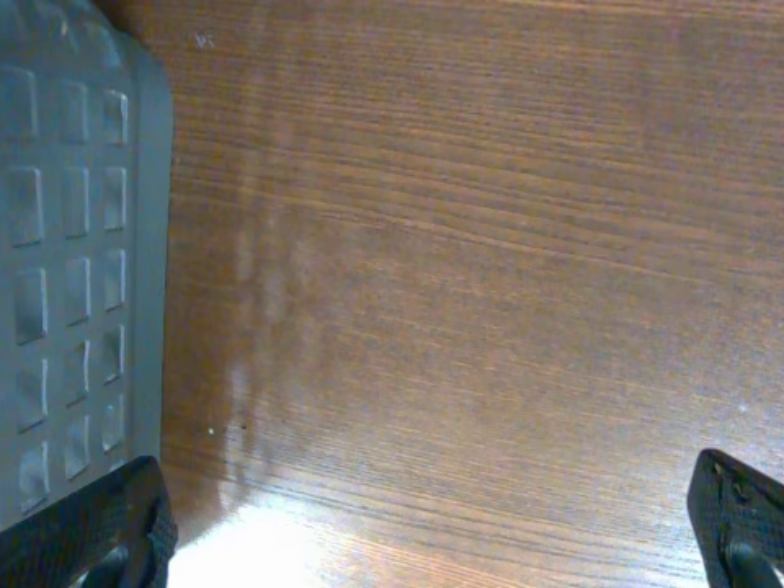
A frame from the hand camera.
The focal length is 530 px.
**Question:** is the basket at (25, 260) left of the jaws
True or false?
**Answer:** true

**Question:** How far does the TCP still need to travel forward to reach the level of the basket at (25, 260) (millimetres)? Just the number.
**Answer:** 103

